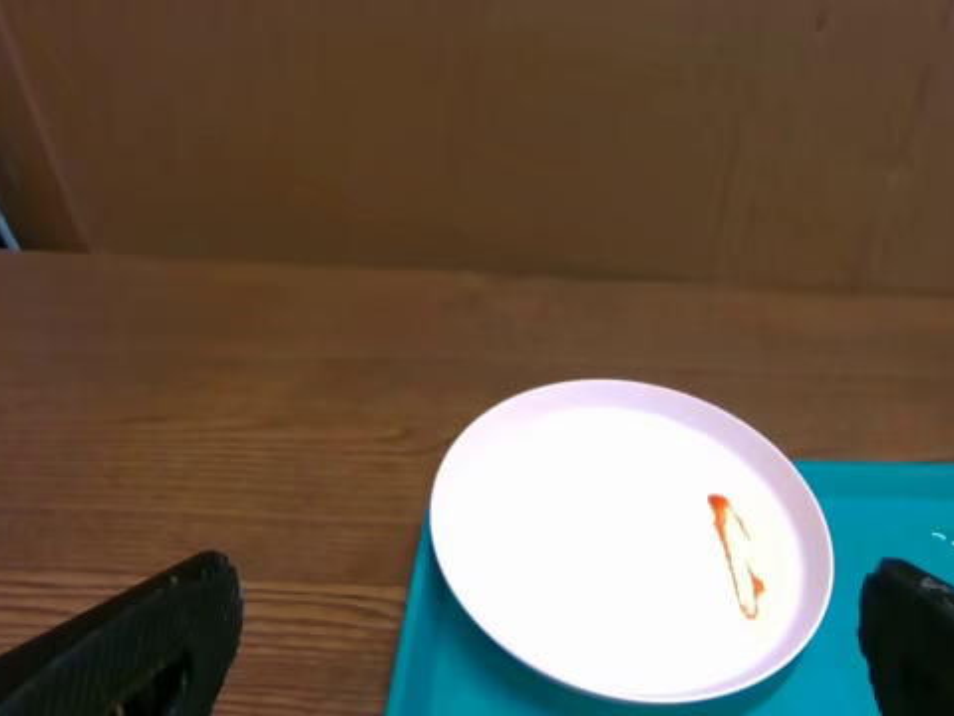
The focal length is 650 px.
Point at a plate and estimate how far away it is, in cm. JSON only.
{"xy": [631, 534], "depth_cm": 31.9}
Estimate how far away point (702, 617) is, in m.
0.281
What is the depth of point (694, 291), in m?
0.601
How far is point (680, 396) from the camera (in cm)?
36.5
